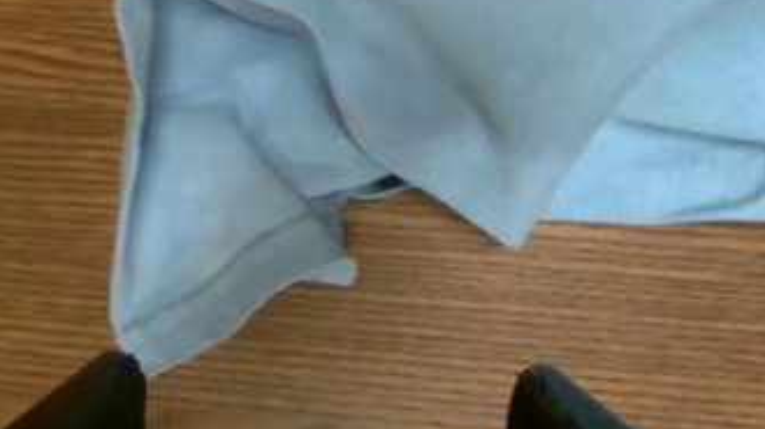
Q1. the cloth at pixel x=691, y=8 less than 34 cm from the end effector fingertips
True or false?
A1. true

